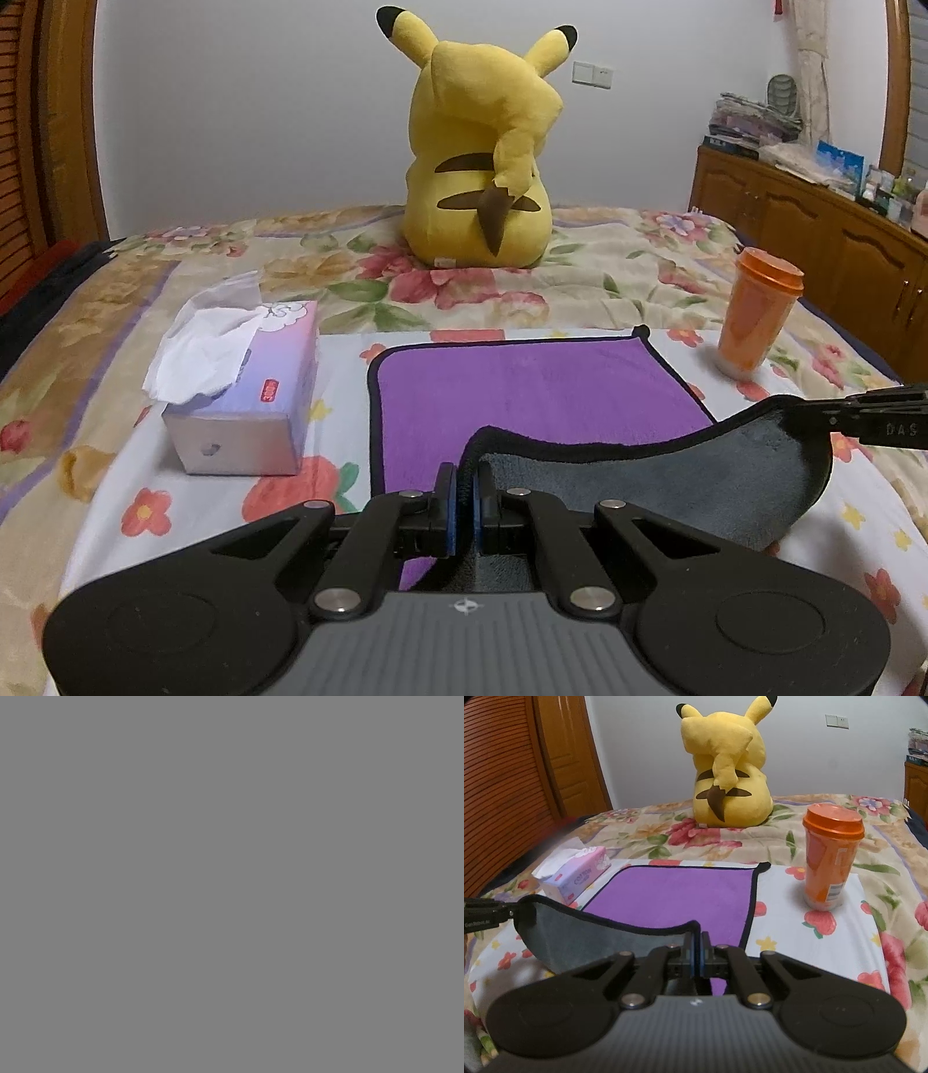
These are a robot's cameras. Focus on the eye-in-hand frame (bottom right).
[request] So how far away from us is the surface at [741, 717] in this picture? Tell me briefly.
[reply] It's about 47.4 cm away.
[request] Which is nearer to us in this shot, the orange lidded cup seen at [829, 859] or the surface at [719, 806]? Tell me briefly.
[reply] The orange lidded cup seen at [829, 859] is in front.
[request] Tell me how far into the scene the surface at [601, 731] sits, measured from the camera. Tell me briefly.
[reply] Close to 141.1 cm.
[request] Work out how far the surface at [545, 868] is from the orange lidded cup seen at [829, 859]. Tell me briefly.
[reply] They're about 51.7 cm apart.
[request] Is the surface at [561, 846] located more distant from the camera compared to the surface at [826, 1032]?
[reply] yes
